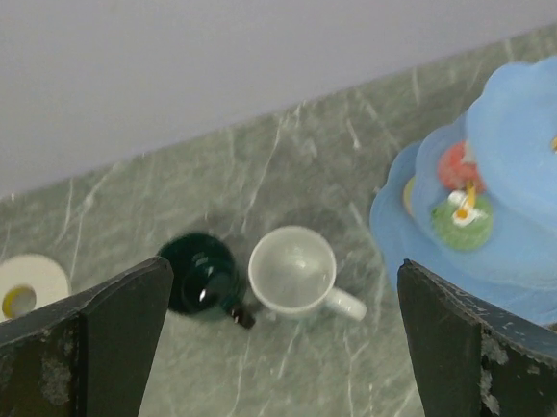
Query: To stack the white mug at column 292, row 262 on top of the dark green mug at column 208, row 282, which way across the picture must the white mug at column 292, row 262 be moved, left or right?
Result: Left
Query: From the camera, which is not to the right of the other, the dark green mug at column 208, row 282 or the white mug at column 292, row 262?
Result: The dark green mug
